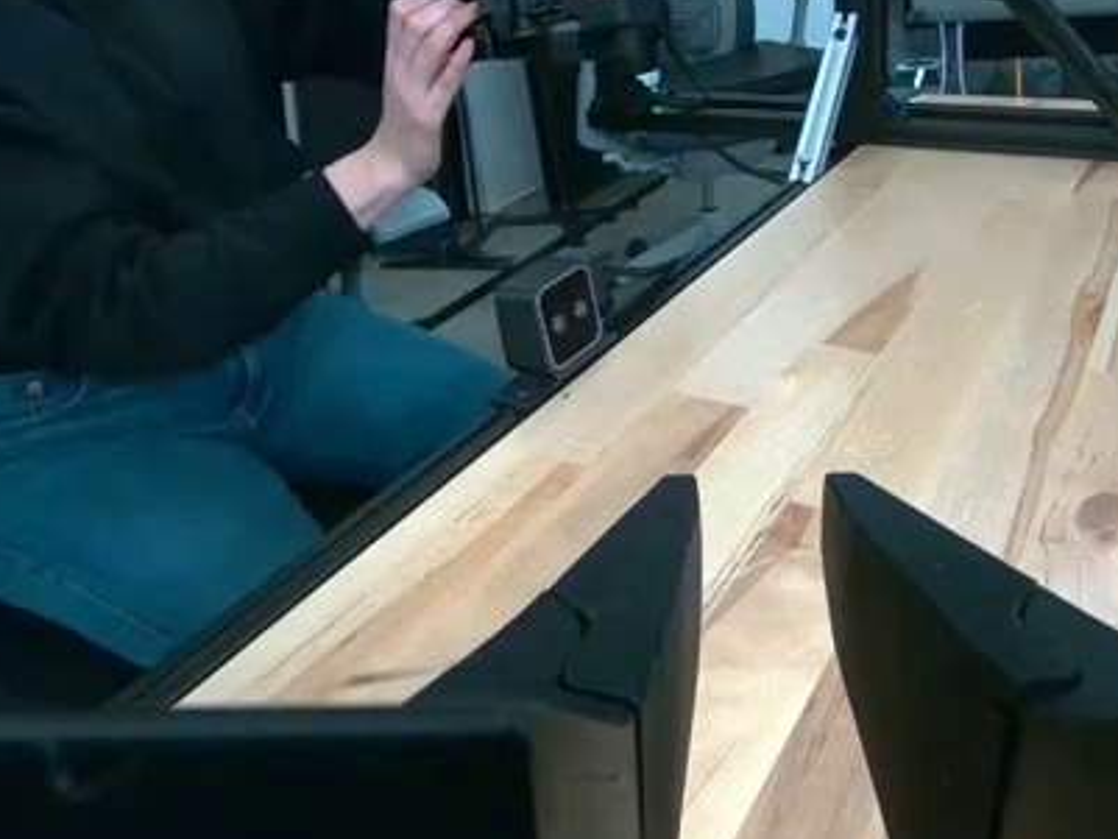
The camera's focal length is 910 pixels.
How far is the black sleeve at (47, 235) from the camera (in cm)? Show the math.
True size: about 11.8 cm
Endpoints: (13, 358), (69, 157)
Size in pixels = sqrt((69 - 13)^2 + (358 - 157)^2) = 209 px
Depth = focal length * true size / size in pixels = 910 * 11.8 / 209 = 51.4 cm
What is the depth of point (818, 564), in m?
0.332
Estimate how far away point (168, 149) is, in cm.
57.7
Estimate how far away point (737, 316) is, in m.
0.524
